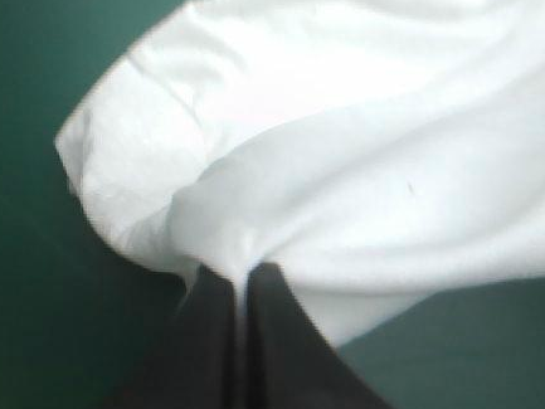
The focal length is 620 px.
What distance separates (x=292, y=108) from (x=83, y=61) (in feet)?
0.38

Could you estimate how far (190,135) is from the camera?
0.946ft

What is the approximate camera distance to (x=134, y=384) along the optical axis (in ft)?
0.26

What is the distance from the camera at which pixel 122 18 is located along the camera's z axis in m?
0.33

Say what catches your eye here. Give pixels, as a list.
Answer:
- T-shirt [394, 137]

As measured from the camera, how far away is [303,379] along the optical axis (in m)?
0.08

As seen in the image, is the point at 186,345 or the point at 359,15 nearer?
the point at 186,345

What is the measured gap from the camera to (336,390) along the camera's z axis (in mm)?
78

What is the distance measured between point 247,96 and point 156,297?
0.348 feet

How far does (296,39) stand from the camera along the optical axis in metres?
0.30

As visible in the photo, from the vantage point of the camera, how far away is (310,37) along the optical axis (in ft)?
0.99

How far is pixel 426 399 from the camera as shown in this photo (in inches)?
12.26

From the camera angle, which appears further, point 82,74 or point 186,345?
point 82,74

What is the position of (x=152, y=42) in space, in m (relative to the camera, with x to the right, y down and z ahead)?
(-0.059, -0.081, 0.302)

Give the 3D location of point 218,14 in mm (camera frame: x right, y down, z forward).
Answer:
(-27, -95, 304)

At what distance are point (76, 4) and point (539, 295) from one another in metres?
0.28

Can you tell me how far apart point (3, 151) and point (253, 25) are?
5.51 inches
